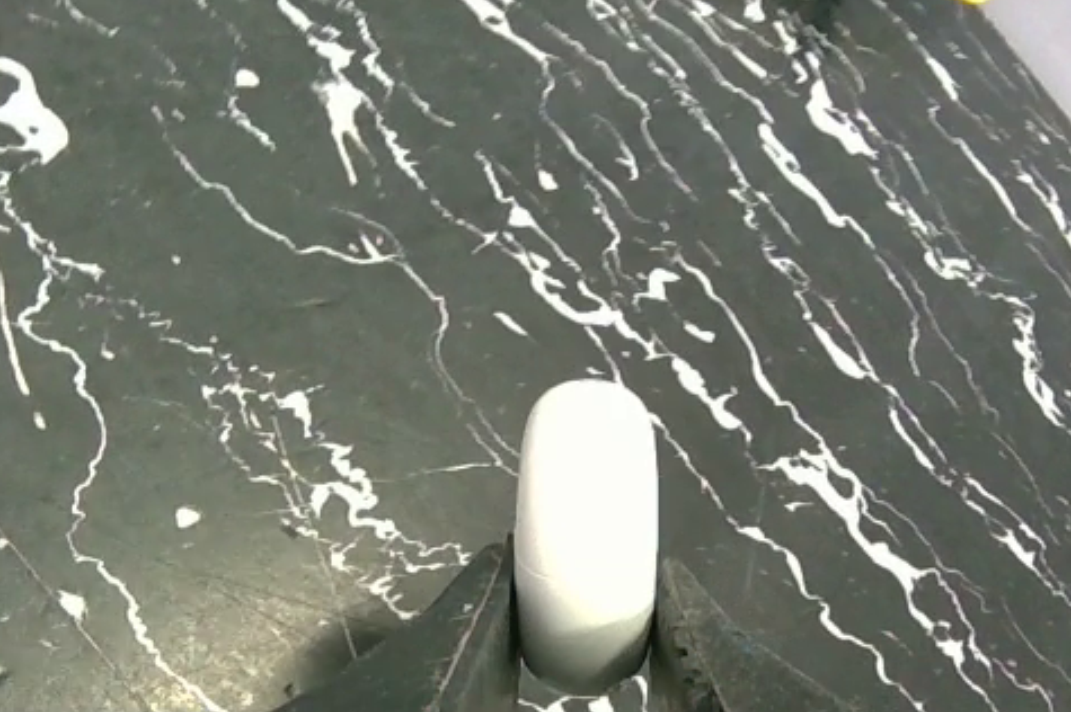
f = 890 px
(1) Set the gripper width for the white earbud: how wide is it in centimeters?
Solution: 2.0 centimetres
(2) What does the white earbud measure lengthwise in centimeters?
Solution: 4.6 centimetres
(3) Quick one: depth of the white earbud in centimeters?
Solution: 12.4 centimetres
